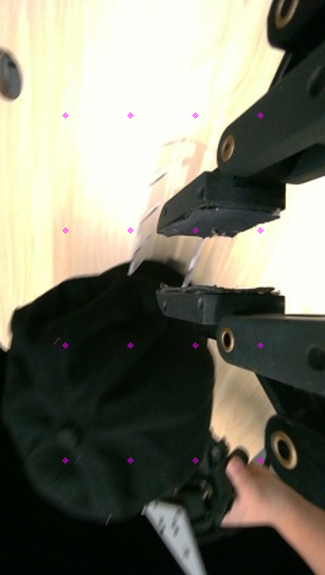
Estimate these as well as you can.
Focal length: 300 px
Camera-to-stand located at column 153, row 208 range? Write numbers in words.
Thirty-seven centimetres.
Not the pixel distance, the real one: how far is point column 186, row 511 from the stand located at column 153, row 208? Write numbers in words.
Thirty-five centimetres.
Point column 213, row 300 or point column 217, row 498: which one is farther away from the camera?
Point column 217, row 498.
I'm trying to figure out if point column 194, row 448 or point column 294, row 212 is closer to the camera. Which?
Point column 194, row 448.
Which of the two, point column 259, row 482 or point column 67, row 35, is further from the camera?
Point column 259, row 482.
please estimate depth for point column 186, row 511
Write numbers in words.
Thirty-two centimetres.
